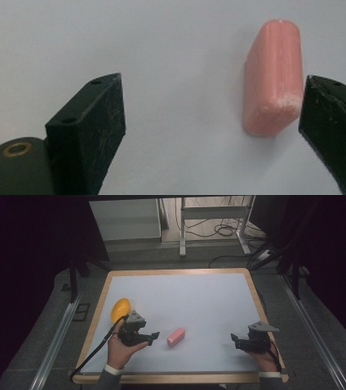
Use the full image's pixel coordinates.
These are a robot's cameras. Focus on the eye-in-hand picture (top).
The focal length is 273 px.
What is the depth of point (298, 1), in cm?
28.7
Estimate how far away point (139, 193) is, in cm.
18.8
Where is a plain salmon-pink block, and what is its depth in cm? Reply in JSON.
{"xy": [272, 77], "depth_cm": 17.9}
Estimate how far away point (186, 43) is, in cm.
24.9
